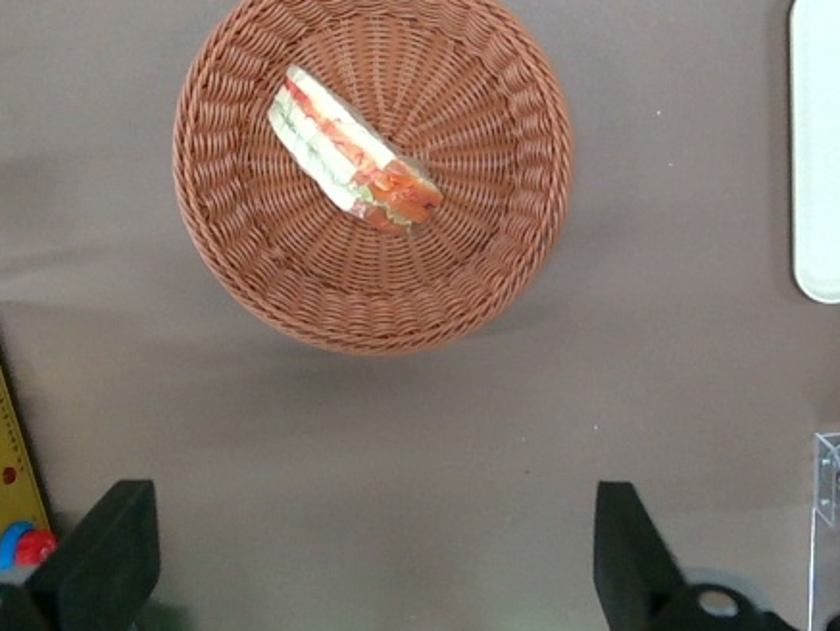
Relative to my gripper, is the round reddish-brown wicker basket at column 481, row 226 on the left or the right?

My answer: right.

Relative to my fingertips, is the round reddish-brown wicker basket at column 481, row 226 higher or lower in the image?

The round reddish-brown wicker basket at column 481, row 226 is higher in the image.

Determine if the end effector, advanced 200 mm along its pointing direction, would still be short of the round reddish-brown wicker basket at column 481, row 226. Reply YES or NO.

YES

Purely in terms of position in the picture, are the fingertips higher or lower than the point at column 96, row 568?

The fingertips are higher in the picture.

